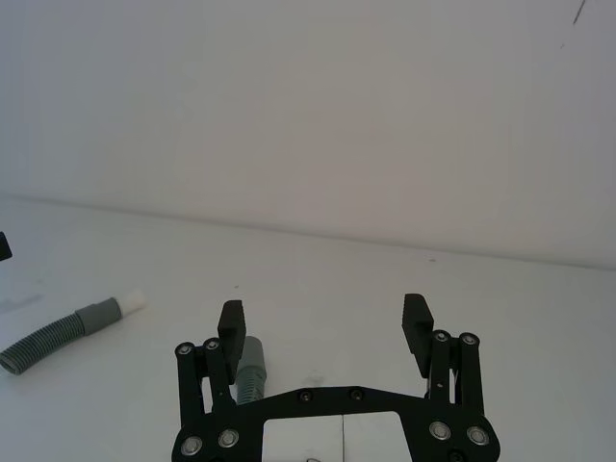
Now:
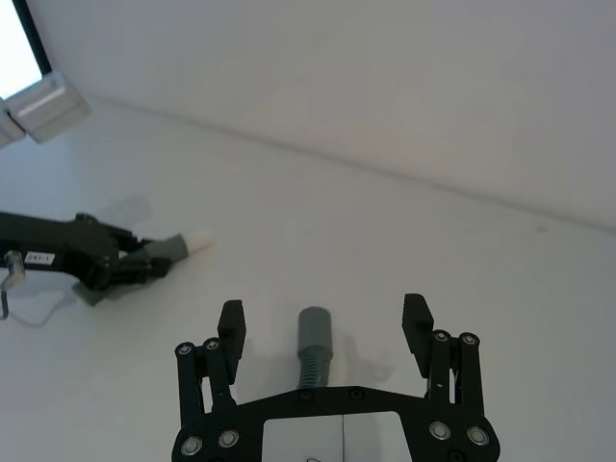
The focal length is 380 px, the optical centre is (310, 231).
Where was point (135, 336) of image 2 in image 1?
[67, 398]
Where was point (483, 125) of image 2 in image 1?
[376, 179]
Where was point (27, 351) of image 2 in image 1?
out of view
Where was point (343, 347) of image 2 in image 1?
[279, 375]
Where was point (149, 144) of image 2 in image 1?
[75, 225]
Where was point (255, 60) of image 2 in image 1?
[177, 142]
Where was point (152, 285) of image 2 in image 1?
[84, 348]
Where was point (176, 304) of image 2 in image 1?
[111, 362]
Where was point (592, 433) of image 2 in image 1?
[497, 407]
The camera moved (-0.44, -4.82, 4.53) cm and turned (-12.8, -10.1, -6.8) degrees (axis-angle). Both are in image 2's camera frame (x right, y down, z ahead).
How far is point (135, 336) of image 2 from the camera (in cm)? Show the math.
Match in image 1: (67, 398)
Lens distortion: small
Without the rotation = (67, 398) rotated by (12.8, 10.1, 6.8) degrees = (153, 273)
Disparity in y = 273 - 336 = -63 px
Pixels from centre = 273 - 231 = 42 px
Depth = (focal length * move down - pixels from centre * move ahead) / disparity = (380 * (-4.82) - 42 * 4.53) / (-63) = (-1831.6 - 190.26) / (-63) = -2021.86 / (-63) = 32.1 cm
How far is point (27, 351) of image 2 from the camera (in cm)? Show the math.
Match in image 1: out of view, so can't triangulate
Depth ≈ 31.1 cm
